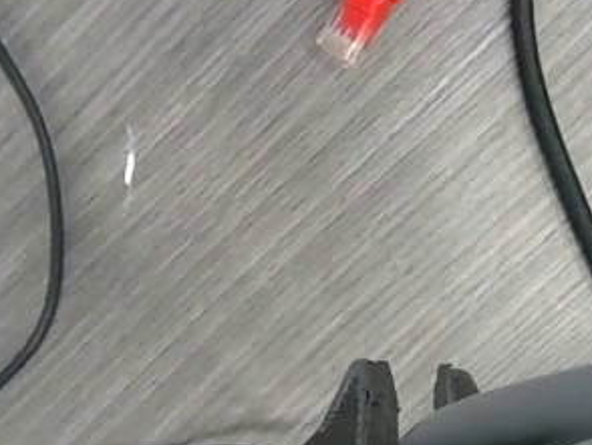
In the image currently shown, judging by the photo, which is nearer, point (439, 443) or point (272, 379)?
point (439, 443)

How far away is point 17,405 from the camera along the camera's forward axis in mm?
255

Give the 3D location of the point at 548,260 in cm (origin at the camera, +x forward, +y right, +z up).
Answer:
(23.0, 7.6, -1.1)

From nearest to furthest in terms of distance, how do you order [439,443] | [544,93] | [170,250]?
[439,443]
[544,93]
[170,250]

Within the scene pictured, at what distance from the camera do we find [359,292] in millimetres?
238

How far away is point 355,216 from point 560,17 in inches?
3.24

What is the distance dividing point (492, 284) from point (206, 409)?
96mm

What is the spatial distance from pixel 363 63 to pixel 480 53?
0.110 ft

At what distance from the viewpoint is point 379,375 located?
13.0 cm

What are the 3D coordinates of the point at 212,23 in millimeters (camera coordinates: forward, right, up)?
(233, -22, 55)

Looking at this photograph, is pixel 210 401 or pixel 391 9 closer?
pixel 391 9

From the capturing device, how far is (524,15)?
218mm

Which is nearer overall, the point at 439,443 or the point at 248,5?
the point at 439,443

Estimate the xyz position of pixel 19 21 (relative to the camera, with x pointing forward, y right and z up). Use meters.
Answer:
(0.239, -0.075, 0.055)

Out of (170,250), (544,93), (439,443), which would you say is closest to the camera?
(439,443)

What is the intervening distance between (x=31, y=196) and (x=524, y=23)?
15.0 centimetres

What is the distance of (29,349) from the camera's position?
24.1 centimetres

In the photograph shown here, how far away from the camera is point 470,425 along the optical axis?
79mm

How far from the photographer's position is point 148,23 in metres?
0.235

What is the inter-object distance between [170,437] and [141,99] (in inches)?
4.04

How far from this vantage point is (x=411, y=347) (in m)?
0.238

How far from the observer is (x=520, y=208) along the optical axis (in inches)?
9.01

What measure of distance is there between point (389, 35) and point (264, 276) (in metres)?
0.079
